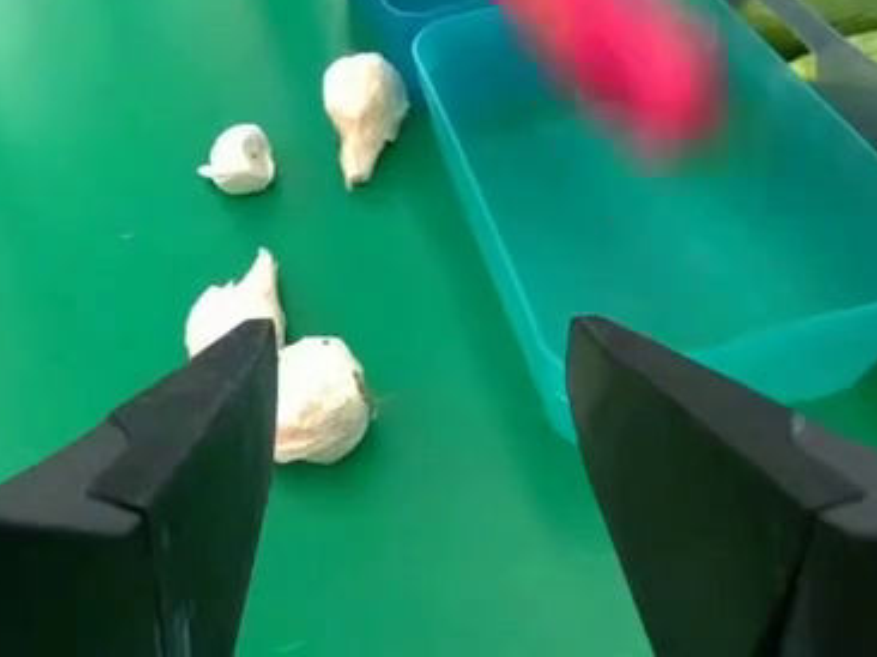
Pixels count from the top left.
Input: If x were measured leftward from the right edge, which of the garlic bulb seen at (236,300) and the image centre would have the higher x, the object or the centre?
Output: The object
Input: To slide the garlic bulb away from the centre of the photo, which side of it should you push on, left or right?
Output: Right
